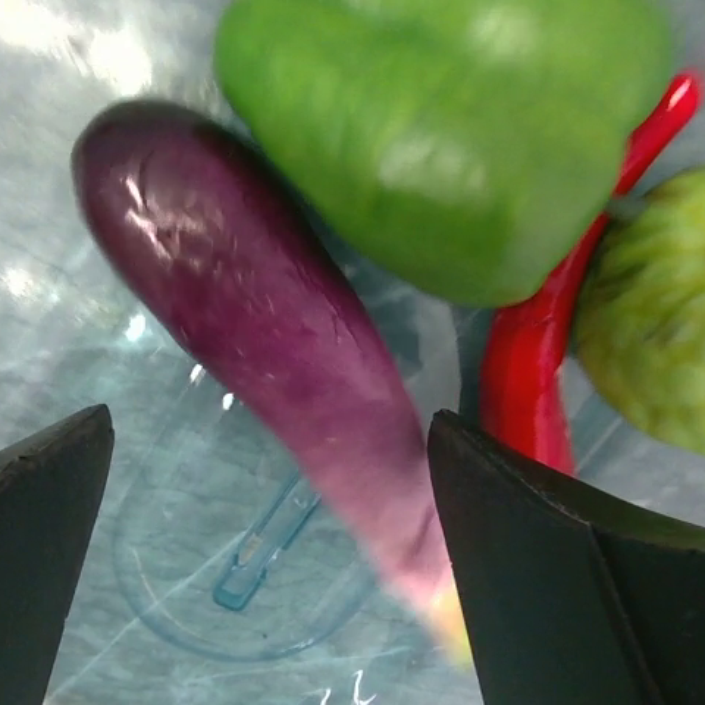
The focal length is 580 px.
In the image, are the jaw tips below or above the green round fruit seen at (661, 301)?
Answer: In the image, the jaw tips are below the green round fruit seen at (661, 301).
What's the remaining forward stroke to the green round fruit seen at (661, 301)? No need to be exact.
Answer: The green round fruit seen at (661, 301): 1 centimeter.
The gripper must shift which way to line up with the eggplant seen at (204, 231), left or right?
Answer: Left for the eggplant seen at (204, 231).
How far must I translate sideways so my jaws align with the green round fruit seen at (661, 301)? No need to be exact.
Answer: My estimate is 9 centimeters to the right.
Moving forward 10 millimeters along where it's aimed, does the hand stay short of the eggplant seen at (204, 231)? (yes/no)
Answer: Yes
